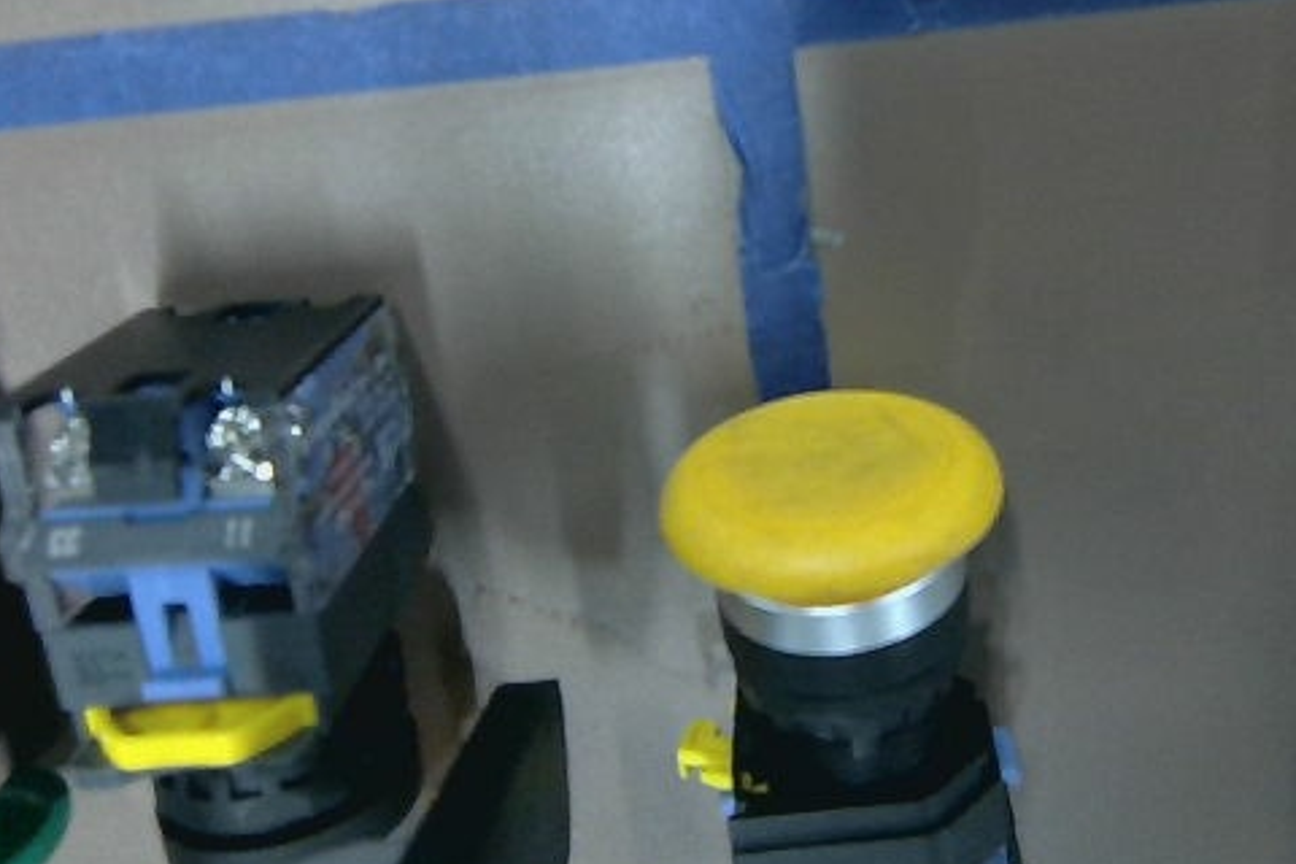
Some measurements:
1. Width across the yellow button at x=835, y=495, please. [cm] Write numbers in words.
Four centimetres.
